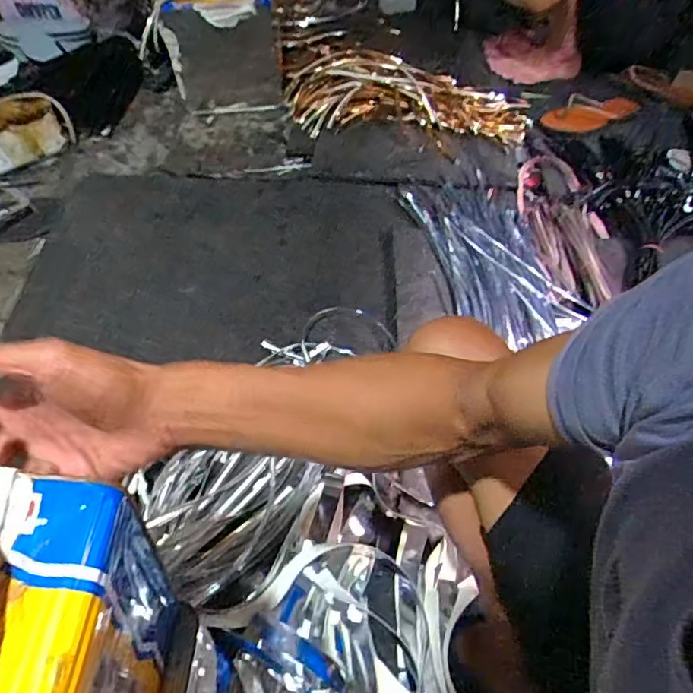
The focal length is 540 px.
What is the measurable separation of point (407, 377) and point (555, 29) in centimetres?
124.7

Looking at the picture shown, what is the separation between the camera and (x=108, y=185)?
112.8 cm

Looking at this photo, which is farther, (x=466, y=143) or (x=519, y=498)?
(x=466, y=143)

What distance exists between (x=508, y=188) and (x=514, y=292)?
10.39 inches

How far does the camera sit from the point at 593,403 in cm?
29.5

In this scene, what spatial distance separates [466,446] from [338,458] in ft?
0.33

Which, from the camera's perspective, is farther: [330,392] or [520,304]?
[520,304]

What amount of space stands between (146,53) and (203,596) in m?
1.25

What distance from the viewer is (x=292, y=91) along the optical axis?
1274 millimetres

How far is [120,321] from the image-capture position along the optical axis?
2.988 ft

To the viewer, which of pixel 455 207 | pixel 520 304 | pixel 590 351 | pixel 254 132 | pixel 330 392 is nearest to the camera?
pixel 590 351

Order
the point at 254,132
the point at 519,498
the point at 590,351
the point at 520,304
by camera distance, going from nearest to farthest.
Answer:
the point at 590,351 < the point at 519,498 < the point at 520,304 < the point at 254,132

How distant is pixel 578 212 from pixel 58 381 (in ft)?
3.31

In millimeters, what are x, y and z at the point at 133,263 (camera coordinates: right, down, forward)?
(-393, -153, 1004)

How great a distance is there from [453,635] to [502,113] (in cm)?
106.1

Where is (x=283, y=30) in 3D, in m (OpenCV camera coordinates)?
(-0.161, -0.812, 1.397)

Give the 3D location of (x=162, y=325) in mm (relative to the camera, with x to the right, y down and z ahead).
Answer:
(-307, -35, 910)

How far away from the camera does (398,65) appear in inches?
48.74

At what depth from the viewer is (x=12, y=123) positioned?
3.905ft

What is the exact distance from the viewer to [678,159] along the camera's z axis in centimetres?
108.2

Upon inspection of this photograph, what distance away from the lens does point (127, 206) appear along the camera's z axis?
1089 millimetres

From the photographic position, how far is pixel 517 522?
0.49m

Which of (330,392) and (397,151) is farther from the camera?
(397,151)
